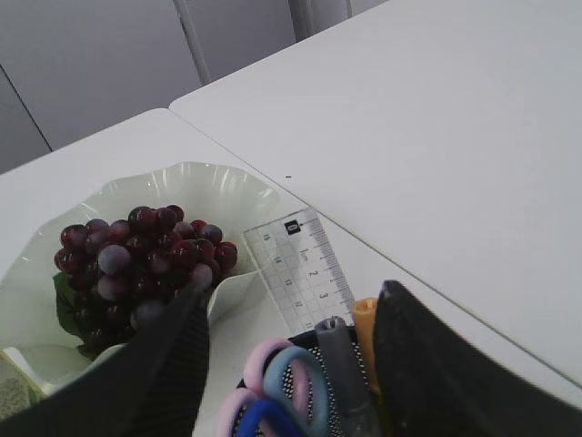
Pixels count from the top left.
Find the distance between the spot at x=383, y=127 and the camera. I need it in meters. 0.510
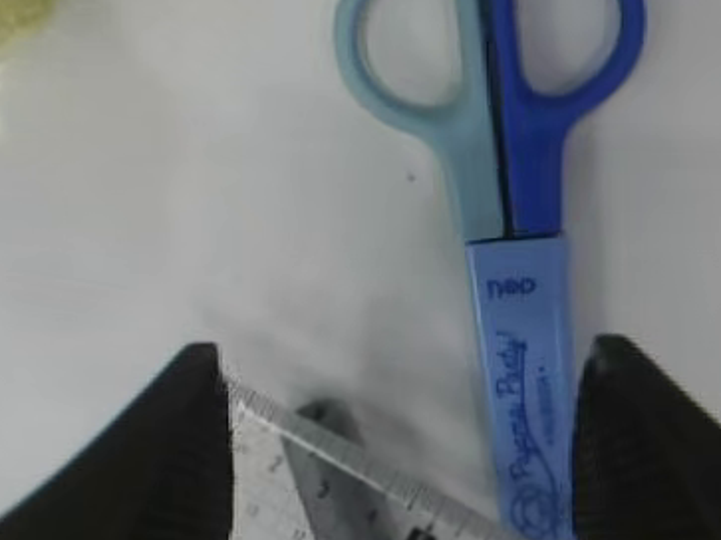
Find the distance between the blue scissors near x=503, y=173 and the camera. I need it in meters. 0.173
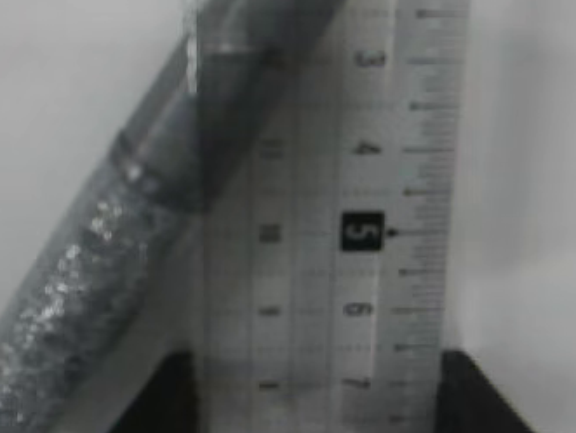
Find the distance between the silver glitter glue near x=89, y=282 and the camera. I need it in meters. 0.102
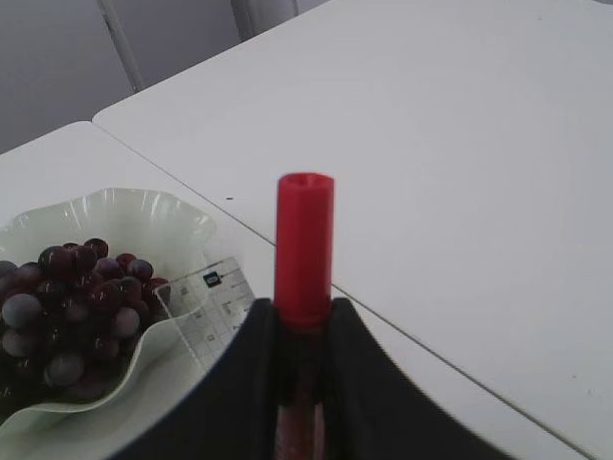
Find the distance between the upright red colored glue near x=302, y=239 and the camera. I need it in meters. 0.100
